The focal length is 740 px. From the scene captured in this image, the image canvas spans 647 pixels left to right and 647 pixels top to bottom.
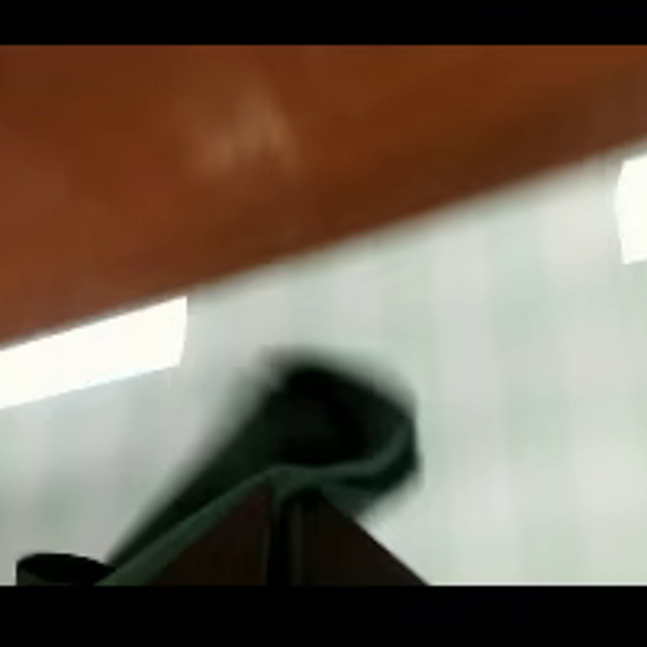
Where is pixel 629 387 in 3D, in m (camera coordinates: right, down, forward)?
(0.183, 0.039, 0.457)

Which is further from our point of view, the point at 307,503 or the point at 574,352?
the point at 574,352

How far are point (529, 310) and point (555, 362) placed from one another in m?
0.04

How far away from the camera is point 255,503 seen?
17.1 cm

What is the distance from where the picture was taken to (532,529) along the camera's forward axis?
0.45 metres

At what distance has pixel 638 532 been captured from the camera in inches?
16.72

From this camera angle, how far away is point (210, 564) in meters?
0.14

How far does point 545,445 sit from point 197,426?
0.26 m

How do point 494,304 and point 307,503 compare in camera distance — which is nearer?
point 307,503

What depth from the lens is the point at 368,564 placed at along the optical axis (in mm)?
138

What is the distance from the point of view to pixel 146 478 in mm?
562

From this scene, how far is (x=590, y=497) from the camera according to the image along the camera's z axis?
17.44 inches

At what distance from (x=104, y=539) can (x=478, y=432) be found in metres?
0.29

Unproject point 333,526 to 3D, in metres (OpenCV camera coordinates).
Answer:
(0.002, 0.044, 0.158)

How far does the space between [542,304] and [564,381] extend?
0.182 feet

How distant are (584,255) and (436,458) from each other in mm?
164

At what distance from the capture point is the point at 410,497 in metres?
0.48

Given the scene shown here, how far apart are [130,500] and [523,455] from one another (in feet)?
0.96

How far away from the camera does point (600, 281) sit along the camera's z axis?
0.49m

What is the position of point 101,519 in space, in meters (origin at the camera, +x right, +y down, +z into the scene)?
(-0.173, 0.153, 0.560)
